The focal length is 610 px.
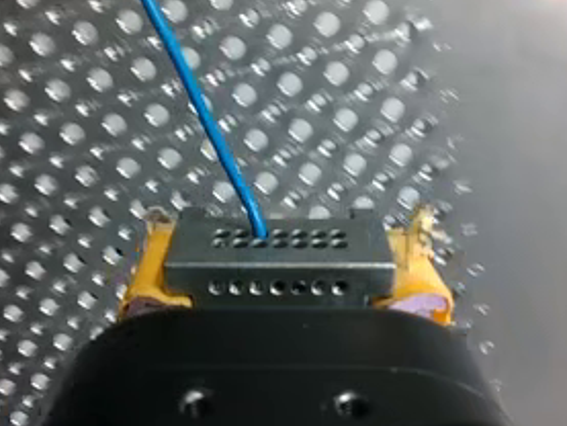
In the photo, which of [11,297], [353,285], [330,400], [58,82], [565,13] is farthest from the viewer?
[11,297]

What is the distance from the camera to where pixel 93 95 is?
0.880ft

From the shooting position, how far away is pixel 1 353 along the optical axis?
1.035 feet

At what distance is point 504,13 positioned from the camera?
0.794 feet

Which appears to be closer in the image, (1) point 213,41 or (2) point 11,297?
(1) point 213,41

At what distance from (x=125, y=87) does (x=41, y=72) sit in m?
0.038

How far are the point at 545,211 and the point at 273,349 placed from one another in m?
0.216

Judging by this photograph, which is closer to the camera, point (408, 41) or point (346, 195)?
point (408, 41)

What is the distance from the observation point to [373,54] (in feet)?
0.825

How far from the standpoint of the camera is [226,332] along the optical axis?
0.278ft

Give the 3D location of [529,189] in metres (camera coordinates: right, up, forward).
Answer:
(0.104, 0.010, 0.262)

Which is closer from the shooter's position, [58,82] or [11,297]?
[58,82]

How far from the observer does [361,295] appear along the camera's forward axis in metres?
0.114

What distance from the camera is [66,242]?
0.292 meters

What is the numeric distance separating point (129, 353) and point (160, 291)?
1.36 inches

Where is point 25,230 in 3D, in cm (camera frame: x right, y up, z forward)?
(-12.4, -0.8, 29.4)

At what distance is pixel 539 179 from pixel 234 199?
131 millimetres

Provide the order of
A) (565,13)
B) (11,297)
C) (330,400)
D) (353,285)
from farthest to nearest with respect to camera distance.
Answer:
(11,297) → (565,13) → (353,285) → (330,400)

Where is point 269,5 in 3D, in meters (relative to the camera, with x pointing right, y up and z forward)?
(-0.006, 0.085, 0.250)

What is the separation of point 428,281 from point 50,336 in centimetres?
24.4

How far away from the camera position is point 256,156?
0.270m

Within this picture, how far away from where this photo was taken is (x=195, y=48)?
10.15 inches
